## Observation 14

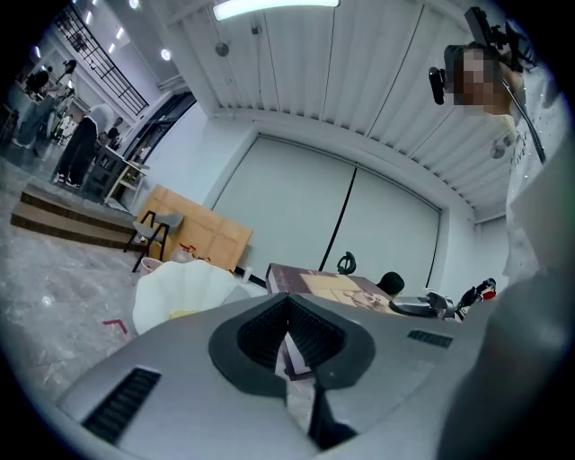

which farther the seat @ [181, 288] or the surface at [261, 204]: the surface at [261, 204]
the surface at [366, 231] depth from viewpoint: 1.6m
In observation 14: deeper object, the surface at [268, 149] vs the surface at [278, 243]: the surface at [268, 149]
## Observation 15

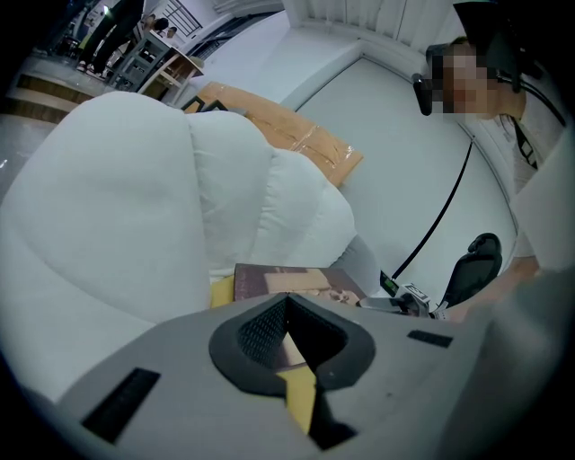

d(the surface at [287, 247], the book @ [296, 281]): 0.2m
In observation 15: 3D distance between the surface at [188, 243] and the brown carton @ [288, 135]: 1.1m
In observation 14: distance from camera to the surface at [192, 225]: 1.5m
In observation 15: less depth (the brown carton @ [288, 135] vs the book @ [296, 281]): the book
